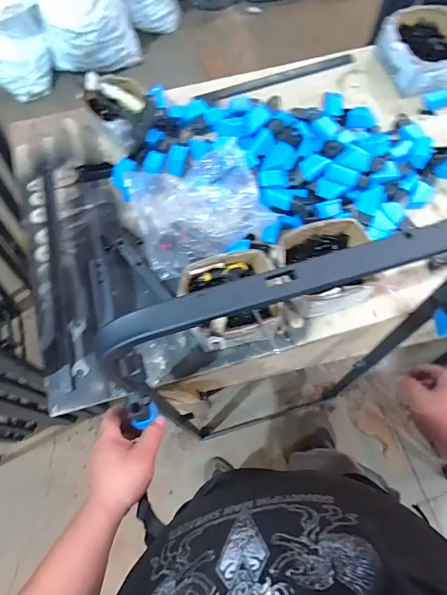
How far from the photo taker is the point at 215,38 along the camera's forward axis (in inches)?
85.98

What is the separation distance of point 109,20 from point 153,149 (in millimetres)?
1311

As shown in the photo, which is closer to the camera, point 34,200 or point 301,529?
point 301,529

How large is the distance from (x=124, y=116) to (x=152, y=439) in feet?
1.884

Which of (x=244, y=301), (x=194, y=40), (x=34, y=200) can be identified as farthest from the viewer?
(x=194, y=40)

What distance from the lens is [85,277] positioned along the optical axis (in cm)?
70.0

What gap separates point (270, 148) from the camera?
73.5 centimetres

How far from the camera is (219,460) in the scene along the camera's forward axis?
4.216 feet

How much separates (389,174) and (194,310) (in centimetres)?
54.2

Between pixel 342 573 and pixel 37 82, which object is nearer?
pixel 342 573

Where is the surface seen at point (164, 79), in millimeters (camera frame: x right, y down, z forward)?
(-325, -1206, 2116)

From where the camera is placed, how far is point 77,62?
74.42 inches

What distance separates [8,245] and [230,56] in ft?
6.003

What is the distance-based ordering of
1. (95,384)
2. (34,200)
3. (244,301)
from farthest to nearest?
(34,200), (95,384), (244,301)

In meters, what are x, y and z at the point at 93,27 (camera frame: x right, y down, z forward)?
(-0.553, -1.146, 1.625)

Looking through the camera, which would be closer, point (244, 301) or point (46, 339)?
point (244, 301)

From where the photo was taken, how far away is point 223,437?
4.286 ft

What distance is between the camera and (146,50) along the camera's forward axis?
79.72 inches

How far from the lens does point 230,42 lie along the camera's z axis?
221.5 centimetres

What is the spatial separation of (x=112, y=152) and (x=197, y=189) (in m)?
0.257

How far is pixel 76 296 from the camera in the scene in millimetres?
680

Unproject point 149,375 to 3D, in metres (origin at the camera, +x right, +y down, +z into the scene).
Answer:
(-0.126, 0.133, 0.650)

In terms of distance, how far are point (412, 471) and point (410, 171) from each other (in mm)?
1049
